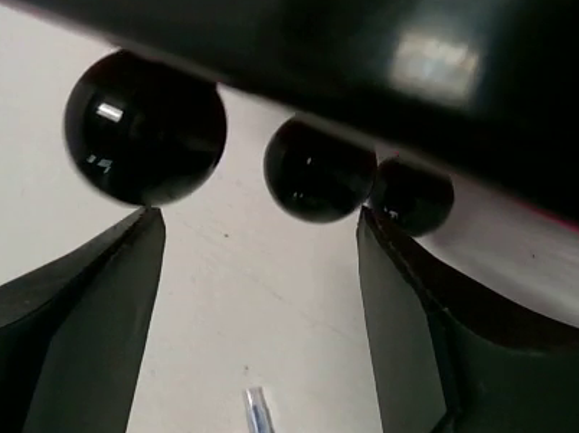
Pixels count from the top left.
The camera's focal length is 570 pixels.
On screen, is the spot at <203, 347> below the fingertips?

yes

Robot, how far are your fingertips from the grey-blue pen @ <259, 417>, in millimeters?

156 mm

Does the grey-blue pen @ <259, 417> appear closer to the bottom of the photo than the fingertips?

yes

